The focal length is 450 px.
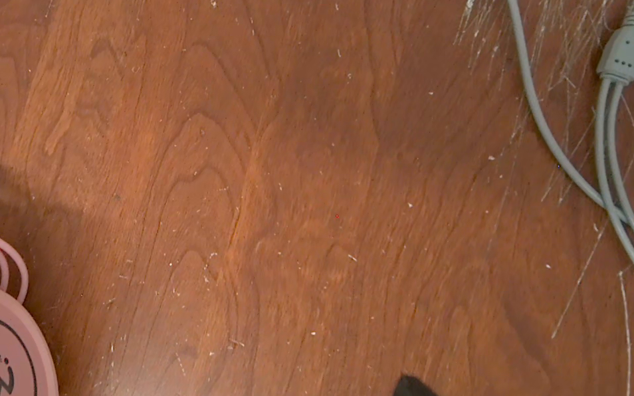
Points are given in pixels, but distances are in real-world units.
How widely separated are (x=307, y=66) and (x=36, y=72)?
167 mm

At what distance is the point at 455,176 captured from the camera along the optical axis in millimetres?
276

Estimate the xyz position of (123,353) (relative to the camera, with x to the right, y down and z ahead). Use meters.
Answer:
(-0.107, 0.083, 0.241)

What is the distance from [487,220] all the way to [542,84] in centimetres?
7.5

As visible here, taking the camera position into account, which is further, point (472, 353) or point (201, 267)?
point (472, 353)

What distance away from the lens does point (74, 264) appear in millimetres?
238

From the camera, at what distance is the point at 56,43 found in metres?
0.242

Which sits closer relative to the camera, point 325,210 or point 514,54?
point 325,210

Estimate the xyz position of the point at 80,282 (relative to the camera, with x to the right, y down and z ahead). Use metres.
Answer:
(-0.134, 0.048, 0.239)

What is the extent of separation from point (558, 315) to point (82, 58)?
28.7cm

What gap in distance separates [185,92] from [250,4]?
0.064m

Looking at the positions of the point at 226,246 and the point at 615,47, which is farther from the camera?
the point at 615,47

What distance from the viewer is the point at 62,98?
24.1cm

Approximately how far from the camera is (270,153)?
0.260 m

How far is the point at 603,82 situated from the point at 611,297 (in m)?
0.100

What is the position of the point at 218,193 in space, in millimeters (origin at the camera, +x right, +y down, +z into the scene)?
(-56, -2, 255)

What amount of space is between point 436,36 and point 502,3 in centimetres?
3.8

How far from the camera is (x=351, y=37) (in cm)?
27.2

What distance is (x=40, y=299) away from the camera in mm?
234

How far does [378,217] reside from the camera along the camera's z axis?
0.879 feet

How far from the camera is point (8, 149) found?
0.769 feet
